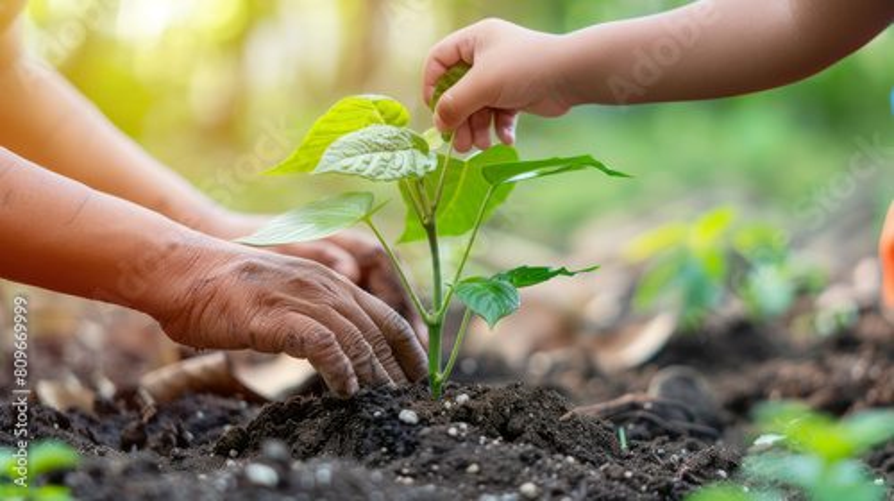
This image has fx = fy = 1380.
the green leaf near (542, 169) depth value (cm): 77.1
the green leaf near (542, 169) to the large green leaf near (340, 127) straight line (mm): 116
